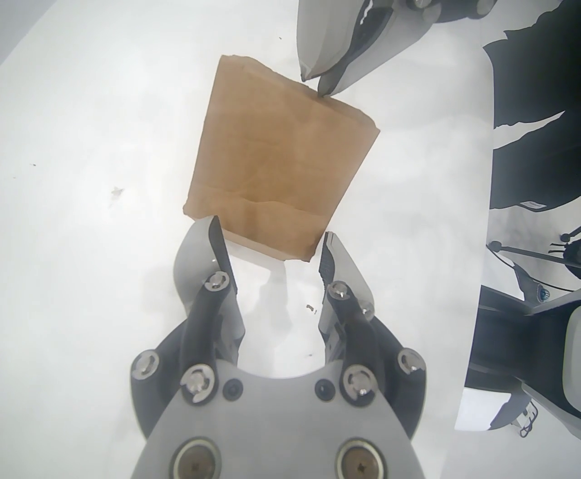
how far away is the carton at (276, 168) from the camera in this shot
Tell me briefly. -> 11.5 cm from the camera.
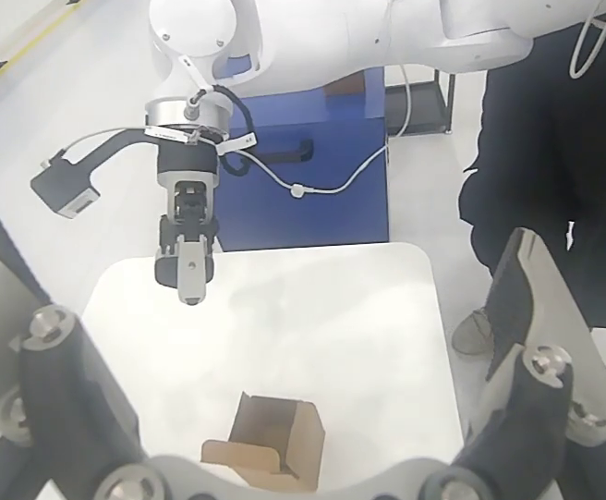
how far away is pixel (468, 117) from the camera in this shot
Tell me briefly. -> 207.2 cm from the camera.
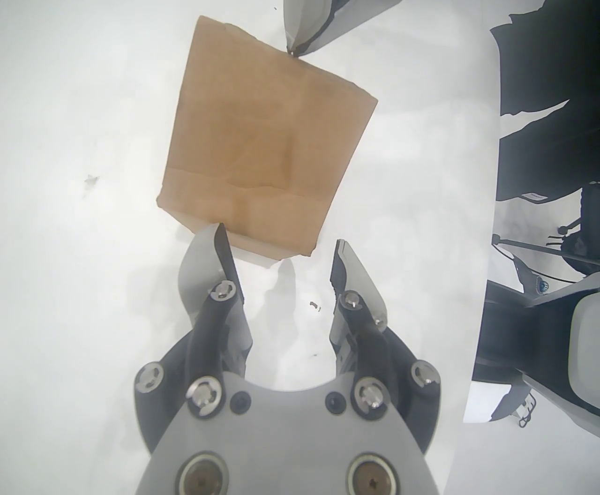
how far away is the small brown carton at (262, 145) from the camera in this shot
Tell me briefly. -> 10.7 cm from the camera.
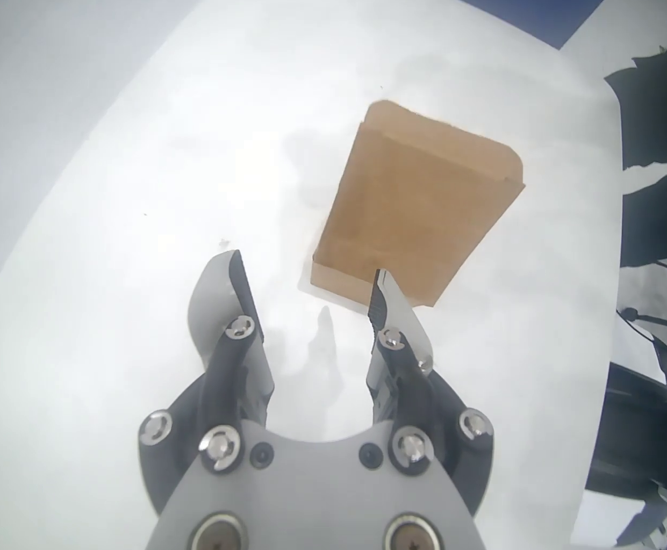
how far away is pixel (258, 164) from the camera in this shot
Tell me briefly. -> 25.6 cm from the camera.
